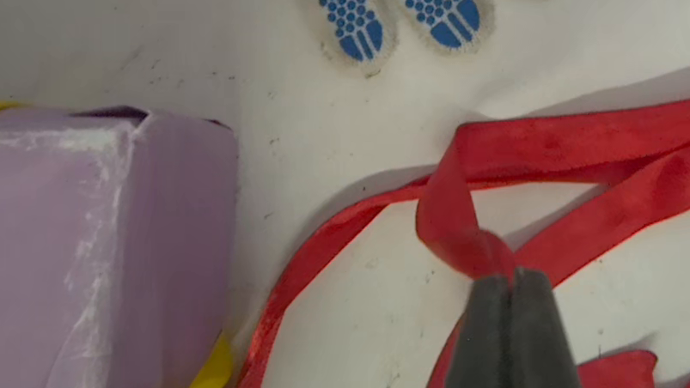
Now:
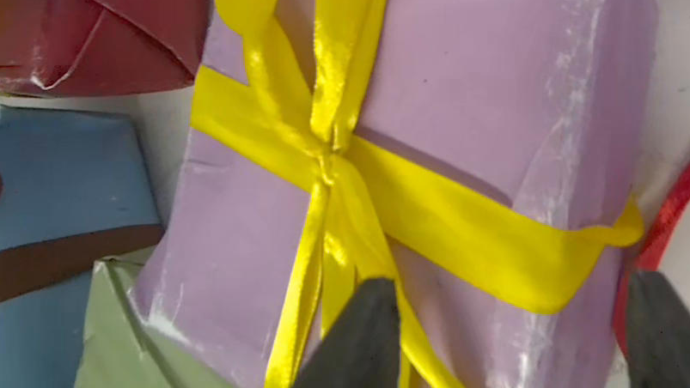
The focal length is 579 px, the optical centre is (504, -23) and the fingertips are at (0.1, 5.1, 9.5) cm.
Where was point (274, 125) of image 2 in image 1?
out of view
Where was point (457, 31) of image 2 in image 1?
out of view
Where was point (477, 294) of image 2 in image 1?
out of view
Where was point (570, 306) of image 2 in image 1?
out of view
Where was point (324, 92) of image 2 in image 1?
out of view
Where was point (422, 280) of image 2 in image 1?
out of view
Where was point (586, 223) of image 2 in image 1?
out of view
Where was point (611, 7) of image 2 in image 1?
[137, 179]
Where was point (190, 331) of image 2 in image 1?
out of view
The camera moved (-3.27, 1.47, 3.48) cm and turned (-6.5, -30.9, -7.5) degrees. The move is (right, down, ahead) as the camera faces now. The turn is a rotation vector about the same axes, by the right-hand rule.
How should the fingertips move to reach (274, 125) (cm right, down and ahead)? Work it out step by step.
Same point in image 1: out of view, so can't triangulate
Depth by eye: about 15.7 cm
Right of the camera: about -6.2 cm
Down from the camera: about 3.8 cm
From the fingertips = (right, down, depth) - fingertips = (-6.2, 3.8, 15.7) - (0.1, 5.1, 9.5) = (-6.3, -1.3, 6.2) cm
Between the fingers? no
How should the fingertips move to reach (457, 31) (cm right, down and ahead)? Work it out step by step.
Same point in image 1: out of view, so can't triangulate
Depth by eye: about 15.1 cm
Right of the camera = (x - centre x) * depth / focal length = (457 - 504) * 15.1 / 579 = -1.2 cm
Down from the camera = (y - centre y) * depth / focal length = (31 - (-23)) * 15.1 / 579 = 1.4 cm
From the fingertips = (right, down, depth) - fingertips = (-1.2, 1.4, 15.1) - (0.1, 5.1, 9.5) = (-1.3, -3.7, 5.6) cm
Between the fingers? no
